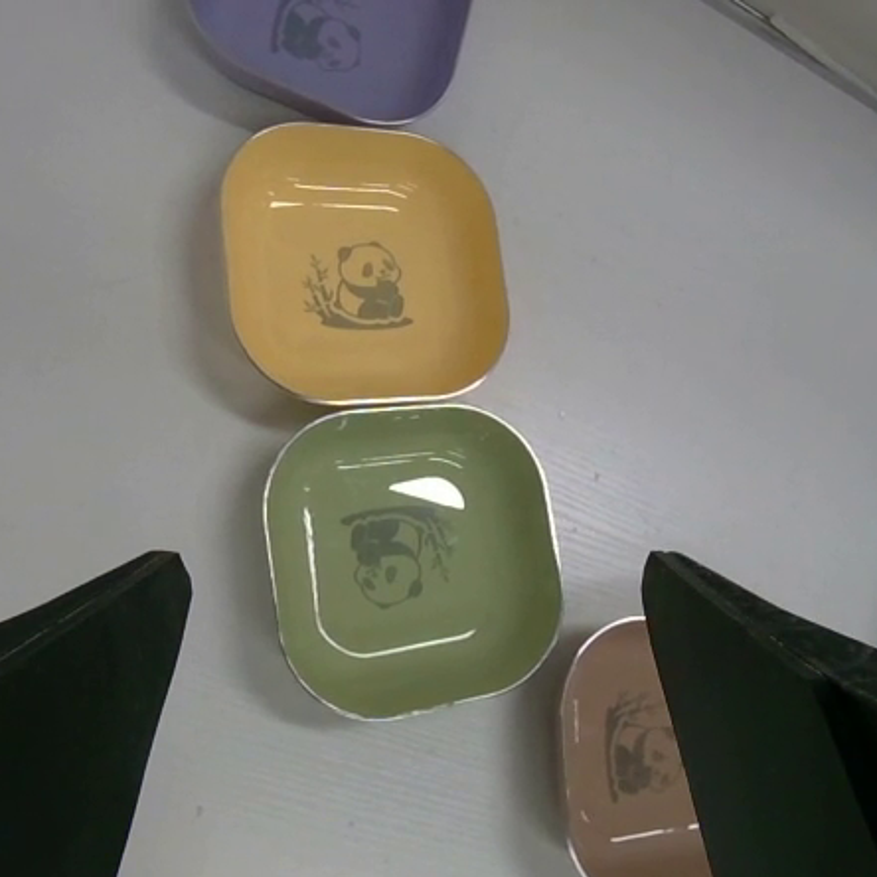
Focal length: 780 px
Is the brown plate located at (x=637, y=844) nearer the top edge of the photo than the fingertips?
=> No.
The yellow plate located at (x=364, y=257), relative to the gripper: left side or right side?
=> The answer is left.
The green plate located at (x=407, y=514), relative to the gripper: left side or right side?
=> The answer is left.
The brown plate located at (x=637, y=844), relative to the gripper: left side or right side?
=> The answer is right.
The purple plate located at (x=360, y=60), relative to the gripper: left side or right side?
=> The answer is left.
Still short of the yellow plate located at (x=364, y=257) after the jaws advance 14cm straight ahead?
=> yes
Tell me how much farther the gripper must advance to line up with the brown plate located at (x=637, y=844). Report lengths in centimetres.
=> Roughly 2.8cm ahead of the tips.
